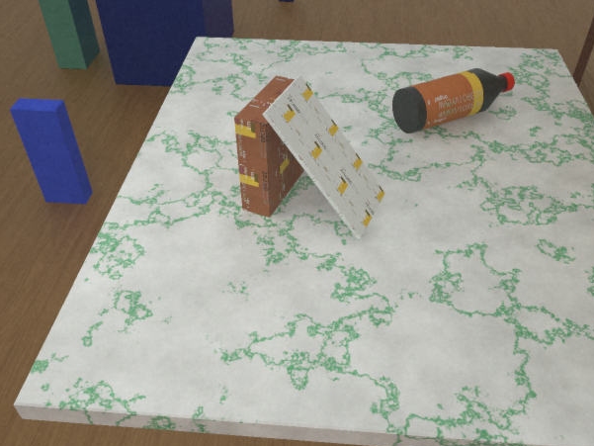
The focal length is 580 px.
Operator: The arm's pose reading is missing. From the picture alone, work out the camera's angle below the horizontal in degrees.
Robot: 41
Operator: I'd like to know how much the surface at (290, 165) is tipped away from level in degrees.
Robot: 90
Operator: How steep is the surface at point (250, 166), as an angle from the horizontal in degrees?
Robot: 90
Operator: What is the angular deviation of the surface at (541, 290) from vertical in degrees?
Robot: 90
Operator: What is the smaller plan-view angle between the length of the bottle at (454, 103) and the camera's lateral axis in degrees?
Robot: 27
